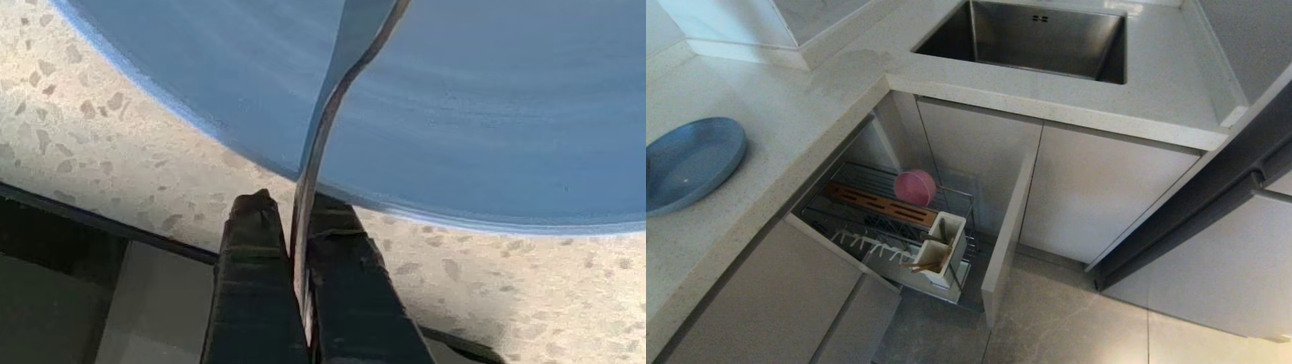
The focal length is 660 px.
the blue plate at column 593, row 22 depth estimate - 12.2 cm
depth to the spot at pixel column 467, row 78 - 12.4 cm
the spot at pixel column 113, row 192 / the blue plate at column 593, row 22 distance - 9.6 cm
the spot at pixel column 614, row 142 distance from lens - 11.9 cm
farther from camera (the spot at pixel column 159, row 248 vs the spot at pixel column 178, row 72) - the spot at pixel column 159, row 248
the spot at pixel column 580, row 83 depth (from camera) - 12.3 cm
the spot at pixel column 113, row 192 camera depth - 13.6 cm
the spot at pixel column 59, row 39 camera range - 12.5 cm
